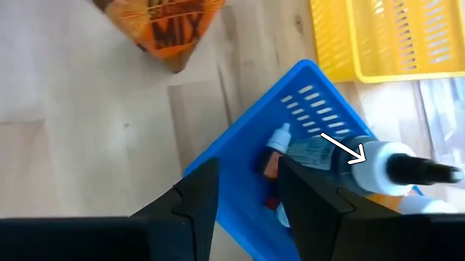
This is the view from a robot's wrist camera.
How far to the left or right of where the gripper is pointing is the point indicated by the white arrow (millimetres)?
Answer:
57 to the right
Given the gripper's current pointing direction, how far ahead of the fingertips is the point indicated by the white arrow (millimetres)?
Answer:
11
